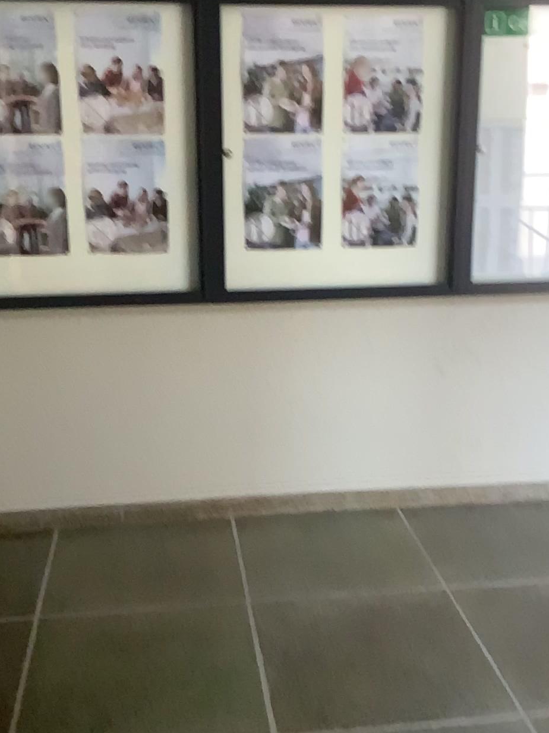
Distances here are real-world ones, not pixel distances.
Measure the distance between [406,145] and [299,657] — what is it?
73.5 inches

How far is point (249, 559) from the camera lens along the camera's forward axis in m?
3.43

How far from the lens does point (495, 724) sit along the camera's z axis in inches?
100

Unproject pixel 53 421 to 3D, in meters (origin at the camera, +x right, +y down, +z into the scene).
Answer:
(-0.84, 0.21, 3.63)

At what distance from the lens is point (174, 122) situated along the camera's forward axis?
3378mm

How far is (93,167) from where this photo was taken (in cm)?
339

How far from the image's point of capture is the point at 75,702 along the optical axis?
265cm

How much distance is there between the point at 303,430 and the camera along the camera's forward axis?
149 inches

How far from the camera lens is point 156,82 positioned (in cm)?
334

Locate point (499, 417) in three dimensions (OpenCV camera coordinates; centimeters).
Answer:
(92, 21, 387)

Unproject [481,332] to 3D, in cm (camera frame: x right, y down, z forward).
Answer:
(83, -14, 376)

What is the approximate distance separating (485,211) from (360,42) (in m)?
0.81

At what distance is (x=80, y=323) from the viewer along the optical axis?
3544 mm

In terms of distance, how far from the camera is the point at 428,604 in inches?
123

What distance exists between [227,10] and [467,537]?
213cm

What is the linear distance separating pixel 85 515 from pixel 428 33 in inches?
87.9

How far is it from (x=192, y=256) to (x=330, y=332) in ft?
2.02
